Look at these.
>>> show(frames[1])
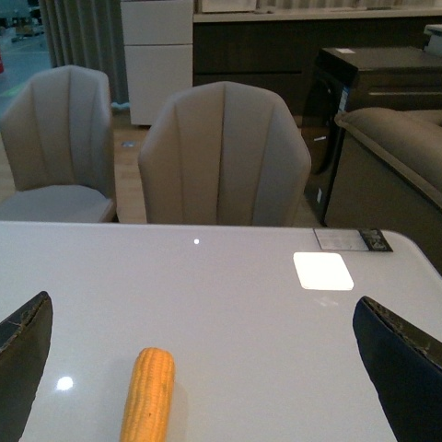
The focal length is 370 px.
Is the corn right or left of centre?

Left

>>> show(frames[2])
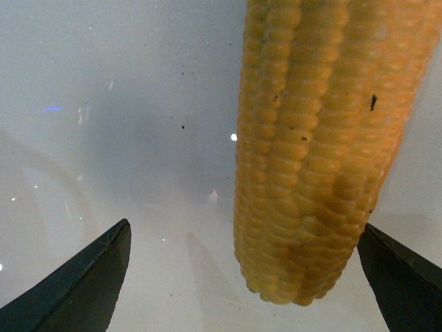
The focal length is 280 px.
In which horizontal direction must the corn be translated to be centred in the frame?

Left

